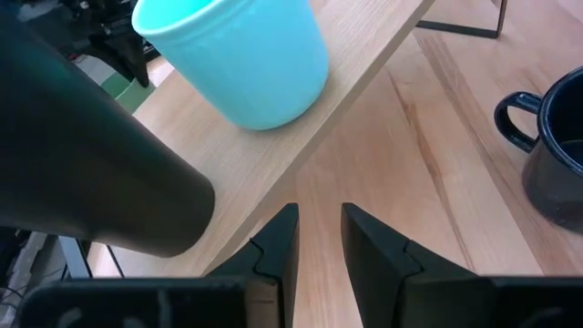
Relative to my fingertips, how far to the side is the black cup @ (553, 169)? [metres] Right by 0.153 m
Estimate the gripper-frame move that brings the fingertips to the thin dark bracket @ (470, 31). [metres] Right by 0.201 m; up by 0.089 m; forward by 0.290 m
What left/right and up/down correction puts the cyan mug @ (243, 46) dead ahead of the jaws? [metres] Left by 0.033 m; up by 0.061 m
What's the depth of the black cup @ (553, 169) in this frame? [metres] Around 0.184 m
If the hand keeps moving straight where it points, how far until the fingertips are level with the cyan mug @ (243, 46)? [metres] Around 0.049 m
